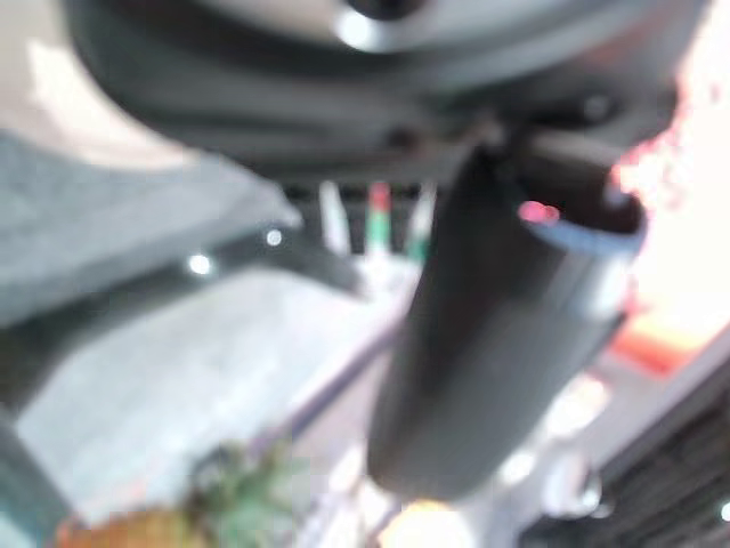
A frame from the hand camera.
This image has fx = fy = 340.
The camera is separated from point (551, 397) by 6 cm.
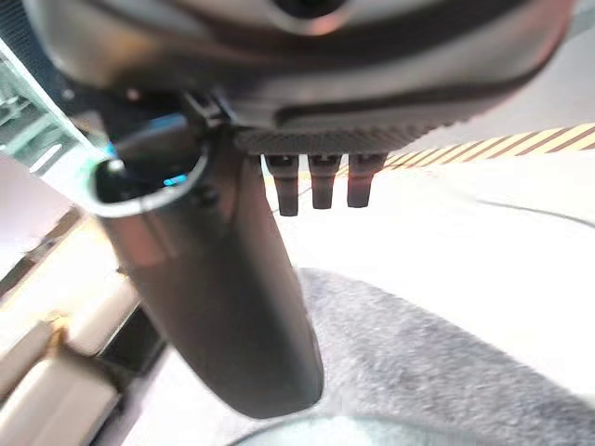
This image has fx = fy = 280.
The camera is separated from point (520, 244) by 39 cm.
